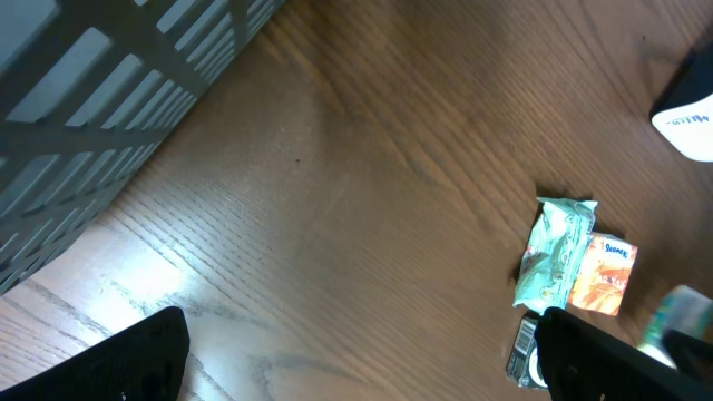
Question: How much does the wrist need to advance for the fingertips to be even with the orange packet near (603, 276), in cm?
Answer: I'd say 21cm.

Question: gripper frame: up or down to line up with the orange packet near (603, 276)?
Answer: Shift down.

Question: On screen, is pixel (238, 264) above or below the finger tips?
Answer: In the image, pixel (238, 264) is above the finger tips.

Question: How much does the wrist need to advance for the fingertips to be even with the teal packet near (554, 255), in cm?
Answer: I'd say 21cm.

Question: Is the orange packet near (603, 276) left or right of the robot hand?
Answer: The answer is right.

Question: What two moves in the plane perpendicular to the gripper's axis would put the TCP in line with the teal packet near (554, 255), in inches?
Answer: The gripper should go 7in right and 5in down.

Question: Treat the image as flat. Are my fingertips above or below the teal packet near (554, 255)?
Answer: In the image, the fingertips are below the teal packet near (554, 255).

